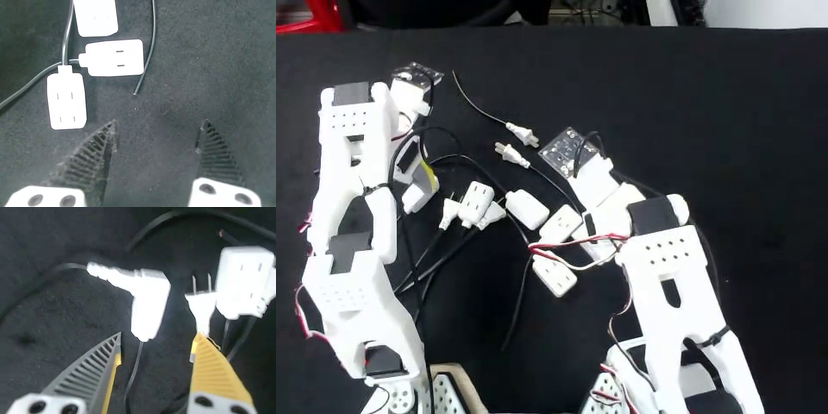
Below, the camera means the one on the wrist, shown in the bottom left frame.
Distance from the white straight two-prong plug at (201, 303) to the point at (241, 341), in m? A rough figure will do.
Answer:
0.07 meters.
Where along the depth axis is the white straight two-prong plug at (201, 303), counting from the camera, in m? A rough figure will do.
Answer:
0.16 meters.
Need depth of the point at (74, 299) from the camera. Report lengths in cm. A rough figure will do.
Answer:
17 centimeters.
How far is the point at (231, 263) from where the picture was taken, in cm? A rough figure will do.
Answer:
14 centimeters.
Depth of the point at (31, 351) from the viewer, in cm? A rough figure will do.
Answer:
19 centimeters.
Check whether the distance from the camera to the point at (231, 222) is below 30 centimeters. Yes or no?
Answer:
Yes.
